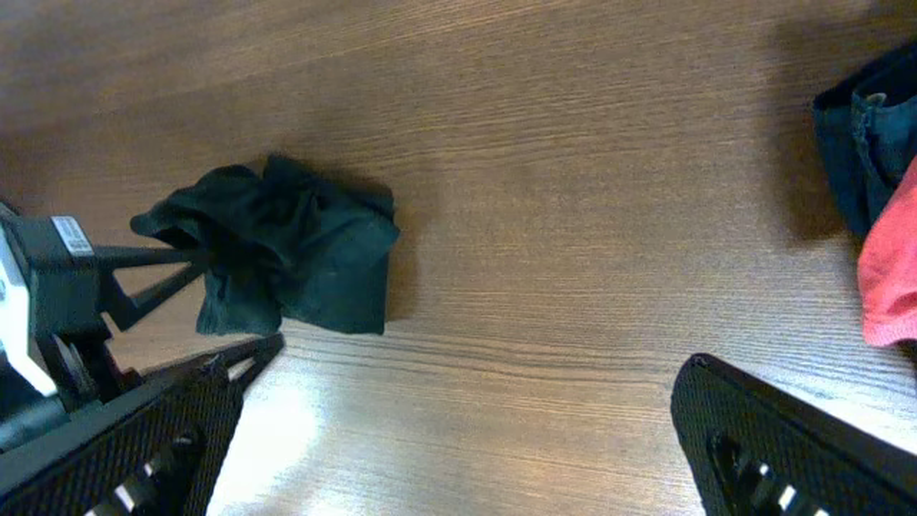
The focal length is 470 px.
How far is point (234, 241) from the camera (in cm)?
37.2
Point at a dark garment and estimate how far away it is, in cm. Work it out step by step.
Position in the image: (297, 235)
Opposite edges: (169, 245), (393, 245)
Apparent span = 393 − 169 = 224 px
Real span ≈ 17.3 cm
Distance from the camera = focal length × real span ÷ apparent span = 470 × 17.3 ÷ 224 = 36.3 cm
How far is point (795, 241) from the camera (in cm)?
29.4
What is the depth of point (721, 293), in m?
0.31
